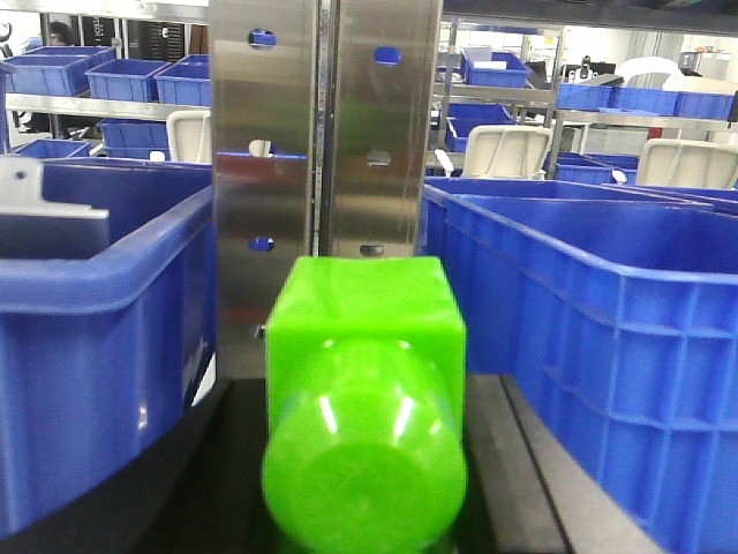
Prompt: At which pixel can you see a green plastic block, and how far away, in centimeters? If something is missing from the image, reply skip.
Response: [363, 334], 8.9 centimetres

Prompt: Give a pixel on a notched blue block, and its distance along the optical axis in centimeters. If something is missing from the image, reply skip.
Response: skip

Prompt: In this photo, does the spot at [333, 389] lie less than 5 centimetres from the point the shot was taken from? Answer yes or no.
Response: No.

